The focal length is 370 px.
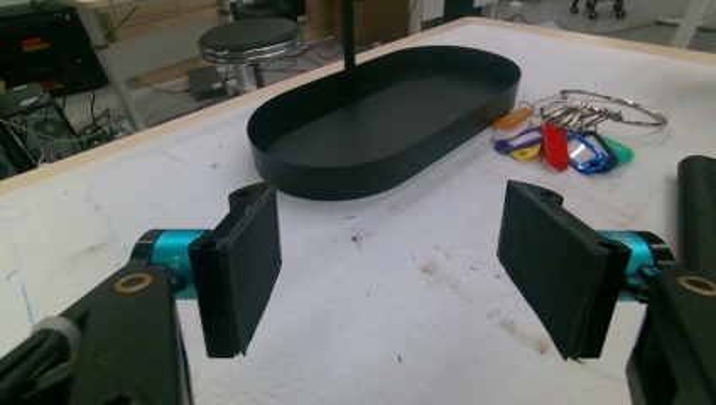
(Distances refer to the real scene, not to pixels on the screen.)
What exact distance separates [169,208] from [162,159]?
79 mm

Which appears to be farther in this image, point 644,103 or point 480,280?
point 644,103

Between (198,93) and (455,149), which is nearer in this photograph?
(455,149)

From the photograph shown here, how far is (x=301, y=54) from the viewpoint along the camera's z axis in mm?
2450

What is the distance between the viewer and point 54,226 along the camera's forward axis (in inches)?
10.54

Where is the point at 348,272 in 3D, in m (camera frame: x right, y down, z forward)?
(-0.006, 0.042, 0.219)

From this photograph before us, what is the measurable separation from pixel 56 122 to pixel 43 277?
143.5 cm

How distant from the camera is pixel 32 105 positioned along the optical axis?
1271 mm

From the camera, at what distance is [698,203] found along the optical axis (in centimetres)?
22.5

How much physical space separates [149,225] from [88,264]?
43 millimetres

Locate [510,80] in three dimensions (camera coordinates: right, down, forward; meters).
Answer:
(0.162, -0.130, 0.388)

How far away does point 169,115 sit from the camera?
1909 mm

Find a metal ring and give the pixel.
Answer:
(576, 115)

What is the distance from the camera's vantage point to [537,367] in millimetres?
169

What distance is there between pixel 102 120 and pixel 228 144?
1866mm

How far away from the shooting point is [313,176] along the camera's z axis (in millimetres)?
258

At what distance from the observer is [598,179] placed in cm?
27.3

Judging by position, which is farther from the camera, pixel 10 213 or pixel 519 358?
pixel 10 213
